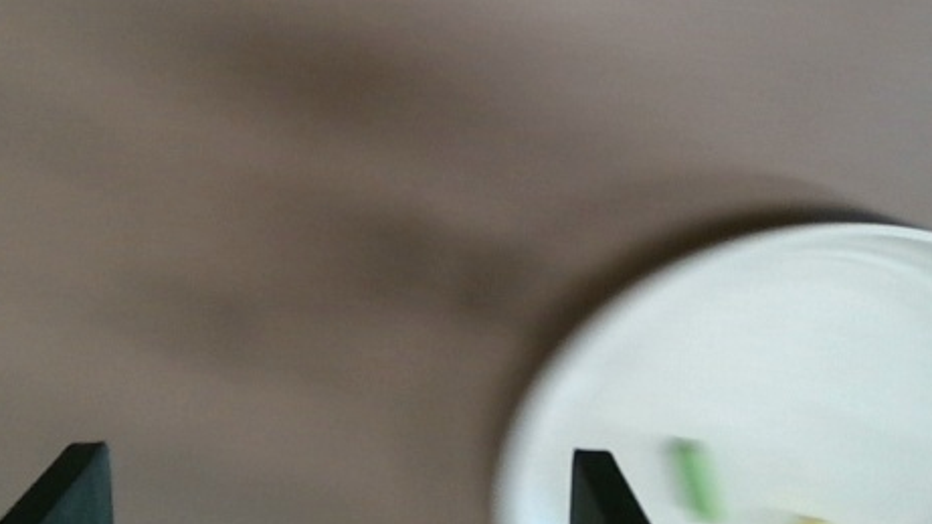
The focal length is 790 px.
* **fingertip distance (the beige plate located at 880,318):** 19.7 cm
